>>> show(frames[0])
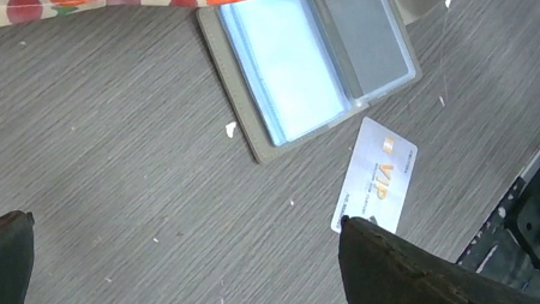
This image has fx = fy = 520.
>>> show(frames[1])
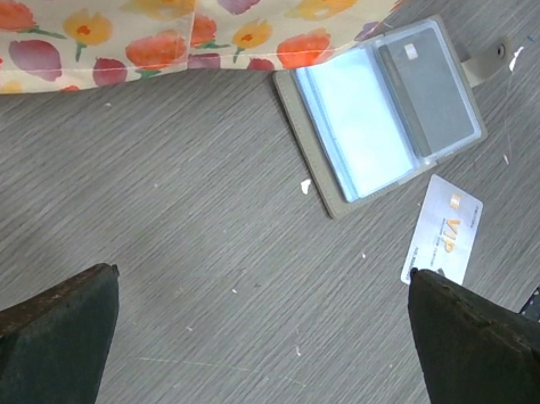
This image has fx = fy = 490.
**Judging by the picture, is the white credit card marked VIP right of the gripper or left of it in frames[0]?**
right

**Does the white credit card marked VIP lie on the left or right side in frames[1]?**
right

